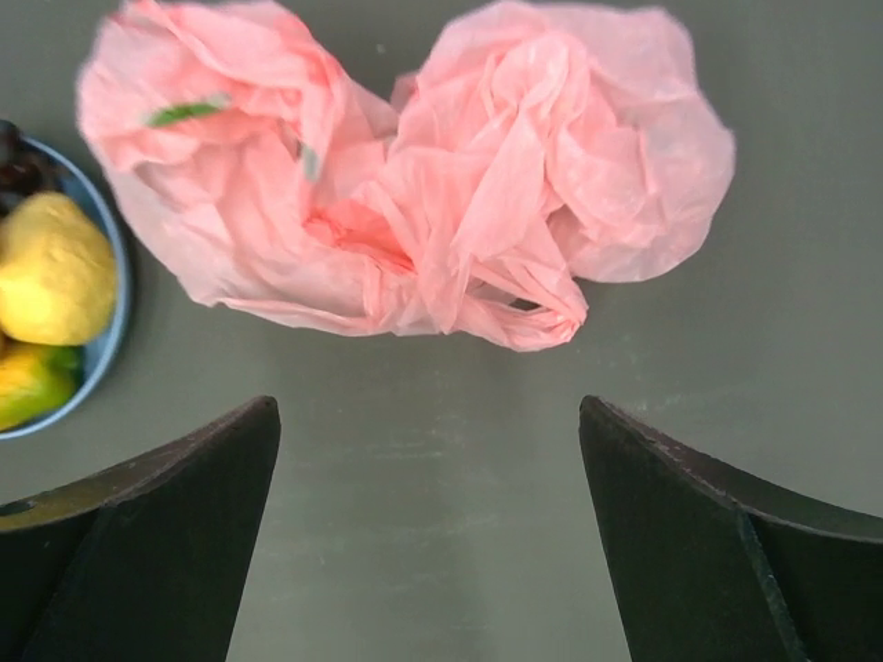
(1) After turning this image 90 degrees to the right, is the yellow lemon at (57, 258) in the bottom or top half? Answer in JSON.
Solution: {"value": "top"}
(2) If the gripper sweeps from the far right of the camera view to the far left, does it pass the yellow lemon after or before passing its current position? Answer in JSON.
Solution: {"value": "after"}
